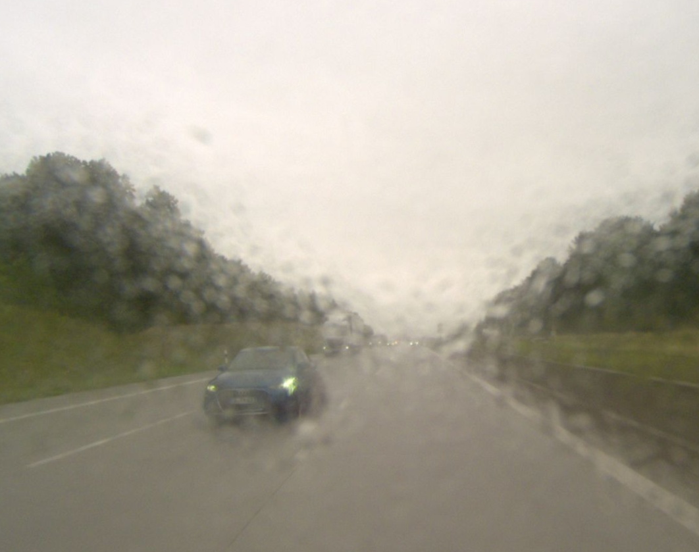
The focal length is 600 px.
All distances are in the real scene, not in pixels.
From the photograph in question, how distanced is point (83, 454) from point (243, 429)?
9.10 feet

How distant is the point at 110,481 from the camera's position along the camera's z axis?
756 cm

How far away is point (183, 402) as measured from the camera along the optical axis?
55.4 ft

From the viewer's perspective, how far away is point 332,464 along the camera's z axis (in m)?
7.81

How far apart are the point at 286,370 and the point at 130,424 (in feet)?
11.1

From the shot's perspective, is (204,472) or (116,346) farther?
(116,346)

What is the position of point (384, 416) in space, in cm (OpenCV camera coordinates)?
(80, 299, 1237)

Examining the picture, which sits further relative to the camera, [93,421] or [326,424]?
[93,421]

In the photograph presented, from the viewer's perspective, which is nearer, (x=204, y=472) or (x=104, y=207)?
(x=204, y=472)

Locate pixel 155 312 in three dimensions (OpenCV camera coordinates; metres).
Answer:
(-21.51, 4.61, 70.61)

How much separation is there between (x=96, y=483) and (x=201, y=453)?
180 cm

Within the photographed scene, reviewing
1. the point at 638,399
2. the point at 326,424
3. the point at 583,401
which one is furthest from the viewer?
the point at 326,424

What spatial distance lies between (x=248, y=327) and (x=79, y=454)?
233 feet

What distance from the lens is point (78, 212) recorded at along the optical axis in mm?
70137

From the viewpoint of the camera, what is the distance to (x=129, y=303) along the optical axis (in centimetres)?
7056

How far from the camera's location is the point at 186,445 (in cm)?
996

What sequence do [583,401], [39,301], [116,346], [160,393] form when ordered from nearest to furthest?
[583,401] < [160,393] < [116,346] < [39,301]

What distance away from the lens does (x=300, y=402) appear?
1188 centimetres

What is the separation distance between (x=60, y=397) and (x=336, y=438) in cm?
1418

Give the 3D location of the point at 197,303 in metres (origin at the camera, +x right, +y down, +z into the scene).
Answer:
(-19.47, 4.15, 81.61)

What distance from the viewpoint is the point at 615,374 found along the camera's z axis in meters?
9.15

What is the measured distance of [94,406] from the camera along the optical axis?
17237mm

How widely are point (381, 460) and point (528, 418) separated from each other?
4.45 meters
